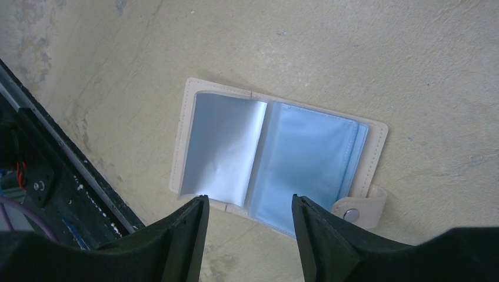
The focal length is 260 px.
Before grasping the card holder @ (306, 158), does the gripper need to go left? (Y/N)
N
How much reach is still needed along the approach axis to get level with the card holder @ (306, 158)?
0.038 meters
